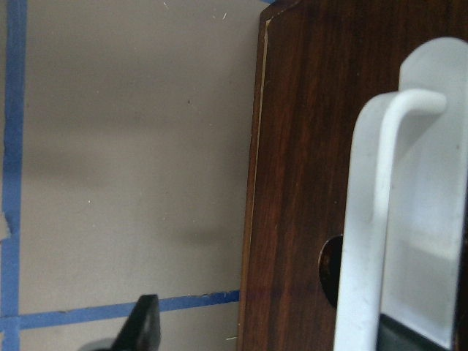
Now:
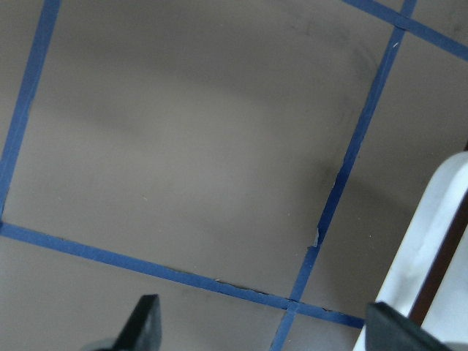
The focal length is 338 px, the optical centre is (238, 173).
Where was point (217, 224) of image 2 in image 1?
out of view
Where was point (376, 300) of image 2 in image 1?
on the gripper
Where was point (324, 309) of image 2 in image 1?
[61, 312]
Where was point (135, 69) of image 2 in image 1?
out of view
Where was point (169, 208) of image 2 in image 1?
out of view
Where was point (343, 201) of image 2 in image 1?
[29, 168]
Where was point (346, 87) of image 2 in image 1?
out of view
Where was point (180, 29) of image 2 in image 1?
out of view
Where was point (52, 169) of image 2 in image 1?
out of view
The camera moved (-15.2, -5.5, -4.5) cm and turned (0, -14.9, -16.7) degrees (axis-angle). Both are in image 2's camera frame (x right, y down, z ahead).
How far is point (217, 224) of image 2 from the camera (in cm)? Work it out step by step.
Match in image 1: out of view, so can't triangulate
Depth ≈ 26.5 cm
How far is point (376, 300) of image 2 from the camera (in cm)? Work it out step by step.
Match in image 1: it moves with the camera, so can't triangulate
Depth ≈ 13.5 cm
